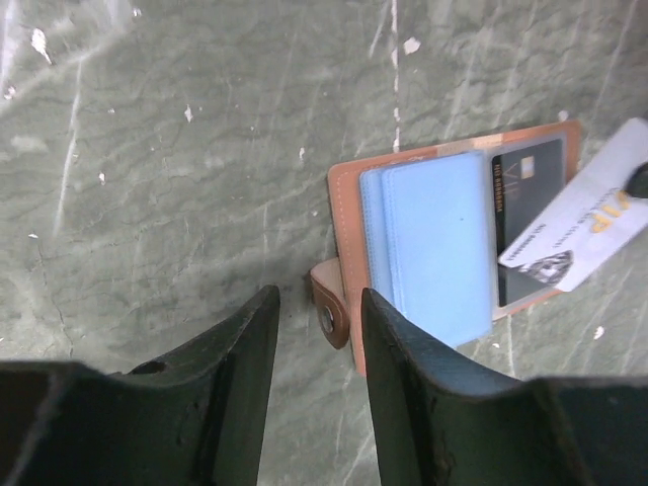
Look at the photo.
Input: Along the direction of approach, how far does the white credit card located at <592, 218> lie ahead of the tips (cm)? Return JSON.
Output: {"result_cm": 5.4}
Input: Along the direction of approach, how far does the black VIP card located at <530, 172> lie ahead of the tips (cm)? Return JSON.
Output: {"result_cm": 8.6}
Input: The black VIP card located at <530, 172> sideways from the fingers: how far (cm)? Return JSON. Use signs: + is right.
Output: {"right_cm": 10.9}
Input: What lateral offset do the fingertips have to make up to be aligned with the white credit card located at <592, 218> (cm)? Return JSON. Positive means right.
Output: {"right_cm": 13.0}
